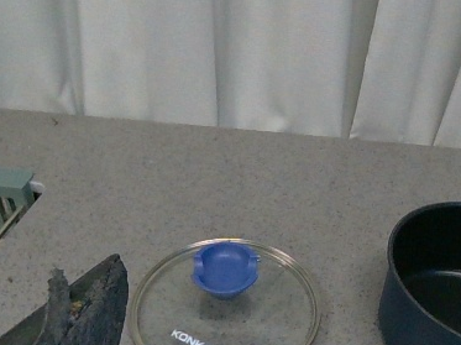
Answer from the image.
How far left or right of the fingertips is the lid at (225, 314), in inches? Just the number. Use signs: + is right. -2.4
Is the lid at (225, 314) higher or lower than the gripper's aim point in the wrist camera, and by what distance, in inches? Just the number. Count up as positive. -10.1
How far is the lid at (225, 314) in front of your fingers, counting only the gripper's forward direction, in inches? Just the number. 9.7
